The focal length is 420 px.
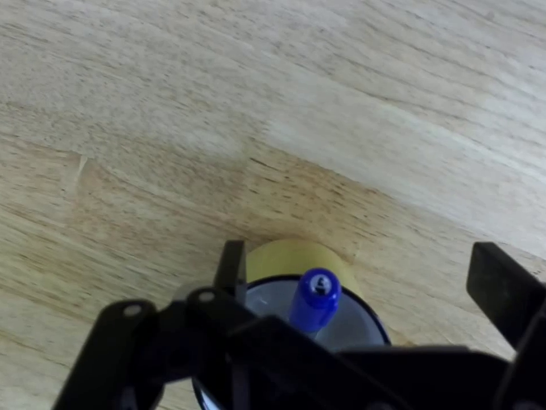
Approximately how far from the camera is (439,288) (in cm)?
27.4

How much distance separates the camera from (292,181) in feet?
0.868

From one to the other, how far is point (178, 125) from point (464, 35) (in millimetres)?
179

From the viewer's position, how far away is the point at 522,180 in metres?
0.258

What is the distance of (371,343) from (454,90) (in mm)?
158

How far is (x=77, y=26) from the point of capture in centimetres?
25.2

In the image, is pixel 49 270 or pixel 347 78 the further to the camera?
pixel 49 270

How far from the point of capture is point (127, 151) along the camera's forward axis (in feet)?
0.872

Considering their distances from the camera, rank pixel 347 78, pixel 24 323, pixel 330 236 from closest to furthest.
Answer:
1. pixel 347 78
2. pixel 330 236
3. pixel 24 323

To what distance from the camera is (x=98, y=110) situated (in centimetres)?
26.1

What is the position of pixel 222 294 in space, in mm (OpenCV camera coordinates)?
(-14, 25, 116)

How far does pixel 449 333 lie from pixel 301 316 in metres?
0.159

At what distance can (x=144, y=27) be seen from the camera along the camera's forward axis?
250 mm

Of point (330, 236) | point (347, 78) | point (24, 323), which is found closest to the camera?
point (347, 78)

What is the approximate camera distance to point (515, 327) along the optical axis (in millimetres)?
128

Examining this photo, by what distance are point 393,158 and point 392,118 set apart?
0.024 metres

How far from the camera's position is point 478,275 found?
152mm

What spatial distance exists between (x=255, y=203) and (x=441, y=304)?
0.464 ft

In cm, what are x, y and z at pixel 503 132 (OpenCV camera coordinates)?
(14.1, -4.4, 25.3)

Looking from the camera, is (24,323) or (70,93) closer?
(70,93)

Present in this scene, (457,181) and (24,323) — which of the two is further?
(24,323)

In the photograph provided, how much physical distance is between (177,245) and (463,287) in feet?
0.627

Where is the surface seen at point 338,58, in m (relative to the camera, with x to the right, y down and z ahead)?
(0.039, -0.087, 0.249)
